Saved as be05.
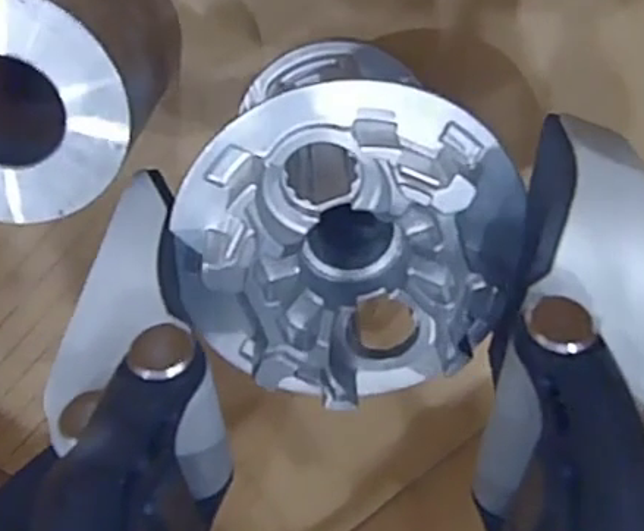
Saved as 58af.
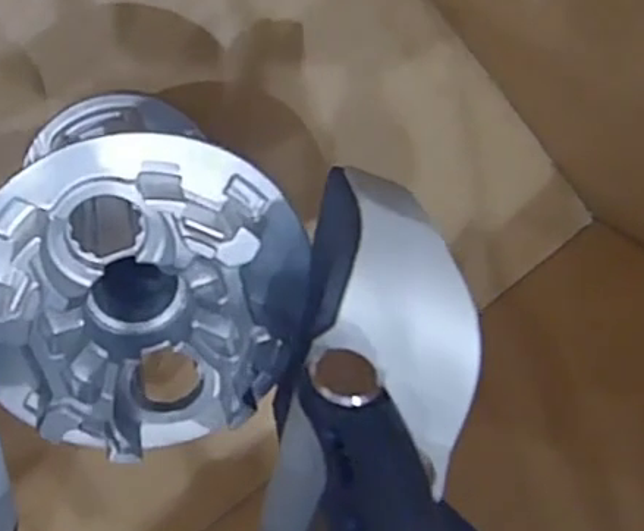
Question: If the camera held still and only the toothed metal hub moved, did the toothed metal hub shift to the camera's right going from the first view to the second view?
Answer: no

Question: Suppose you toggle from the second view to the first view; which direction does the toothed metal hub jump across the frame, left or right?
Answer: right

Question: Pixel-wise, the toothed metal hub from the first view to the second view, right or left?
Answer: left

